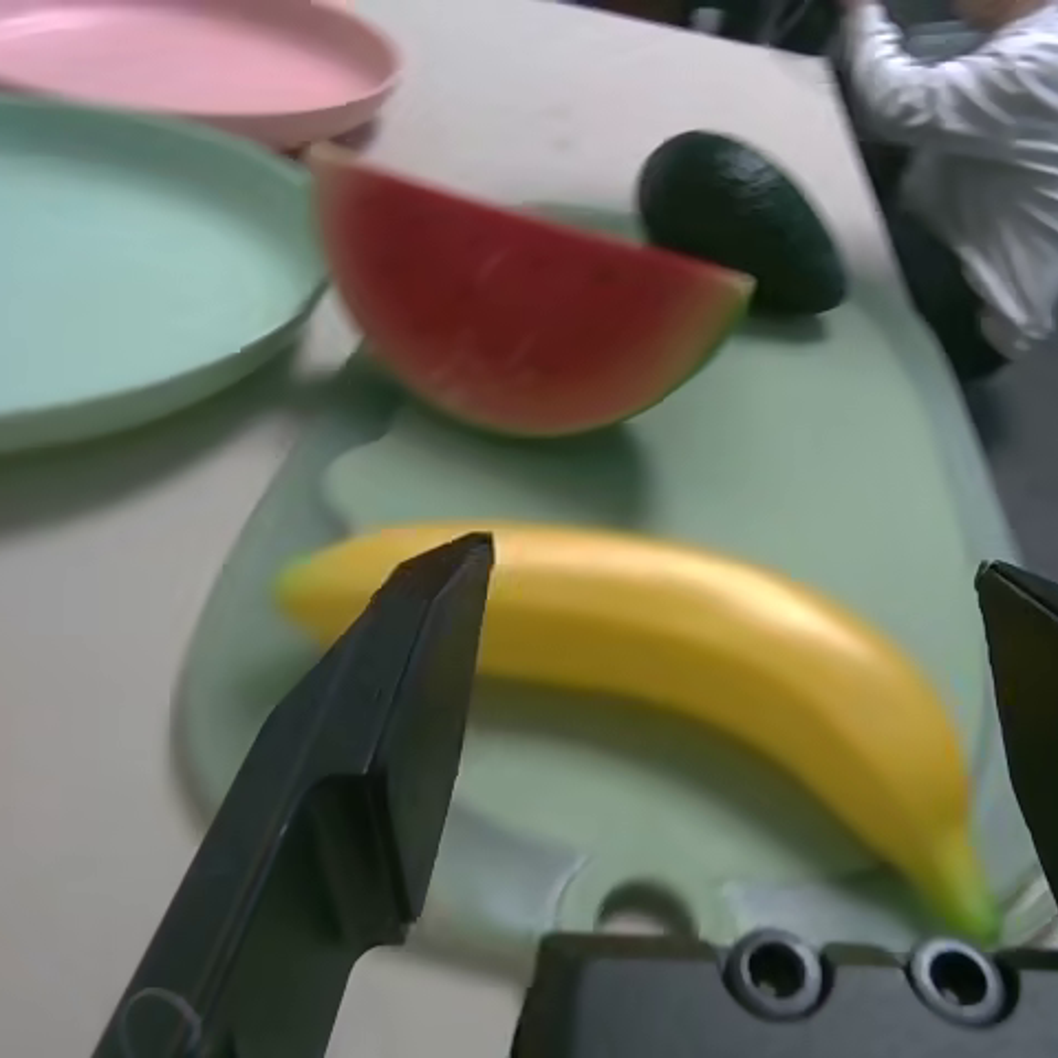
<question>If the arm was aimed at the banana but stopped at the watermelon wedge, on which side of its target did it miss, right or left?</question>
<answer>left</answer>
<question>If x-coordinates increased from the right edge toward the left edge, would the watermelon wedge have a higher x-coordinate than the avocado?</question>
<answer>yes</answer>
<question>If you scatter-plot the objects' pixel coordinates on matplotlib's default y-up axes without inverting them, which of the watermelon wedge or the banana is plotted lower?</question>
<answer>the watermelon wedge</answer>
